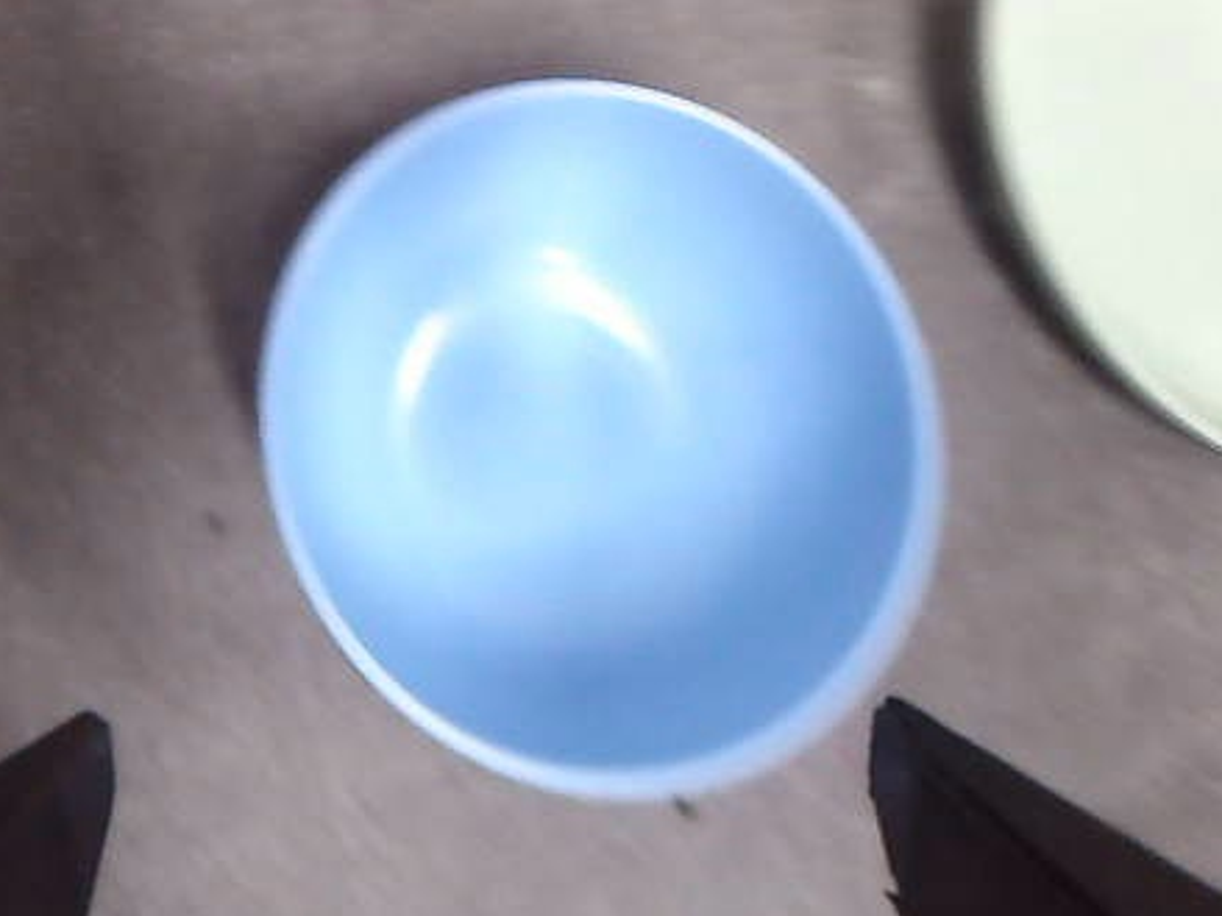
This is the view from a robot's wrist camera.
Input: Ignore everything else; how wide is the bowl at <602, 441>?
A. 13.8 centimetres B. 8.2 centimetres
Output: A. 13.8 centimetres
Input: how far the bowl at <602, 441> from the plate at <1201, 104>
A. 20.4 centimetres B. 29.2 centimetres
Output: A. 20.4 centimetres
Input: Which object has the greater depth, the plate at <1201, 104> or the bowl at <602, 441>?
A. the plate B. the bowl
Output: A. the plate
